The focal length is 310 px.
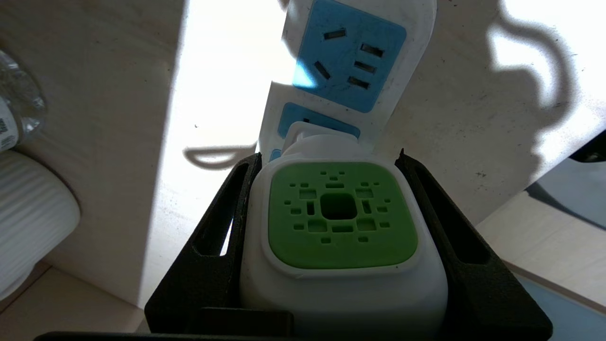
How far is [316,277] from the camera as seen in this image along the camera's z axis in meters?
0.07

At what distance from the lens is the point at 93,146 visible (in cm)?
22.8

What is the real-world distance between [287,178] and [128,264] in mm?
325

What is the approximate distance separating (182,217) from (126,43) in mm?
146

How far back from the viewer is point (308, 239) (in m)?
0.07

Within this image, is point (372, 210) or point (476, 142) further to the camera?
point (476, 142)

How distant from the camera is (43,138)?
22.9 cm

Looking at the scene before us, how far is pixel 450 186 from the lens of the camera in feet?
0.63

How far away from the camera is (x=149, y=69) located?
17.8 centimetres

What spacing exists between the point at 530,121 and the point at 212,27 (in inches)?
6.59

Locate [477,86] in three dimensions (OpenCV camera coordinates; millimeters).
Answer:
(85, -43, 149)

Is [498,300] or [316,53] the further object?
[316,53]

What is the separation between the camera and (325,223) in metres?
0.08

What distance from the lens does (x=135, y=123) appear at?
8.12 inches

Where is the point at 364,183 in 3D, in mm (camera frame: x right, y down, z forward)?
(18, 2, 88)

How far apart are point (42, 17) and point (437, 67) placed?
0.21 metres

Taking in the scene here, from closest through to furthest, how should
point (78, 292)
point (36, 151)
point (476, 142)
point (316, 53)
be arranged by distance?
point (316, 53) → point (476, 142) → point (36, 151) → point (78, 292)

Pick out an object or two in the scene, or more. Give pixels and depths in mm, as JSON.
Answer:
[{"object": "power strip", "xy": [353, 62], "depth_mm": 121}]
